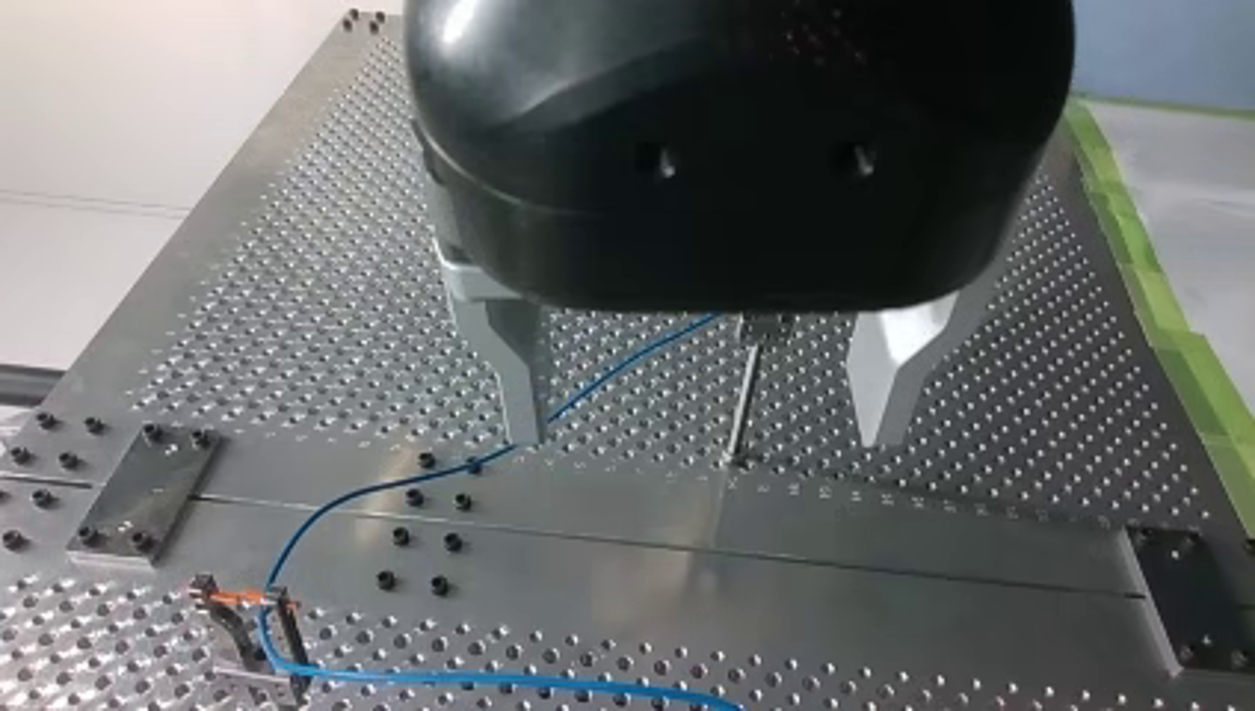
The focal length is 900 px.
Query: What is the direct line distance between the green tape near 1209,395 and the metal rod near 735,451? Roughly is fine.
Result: 37 cm
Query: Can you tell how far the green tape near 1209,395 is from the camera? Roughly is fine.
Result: 68 cm
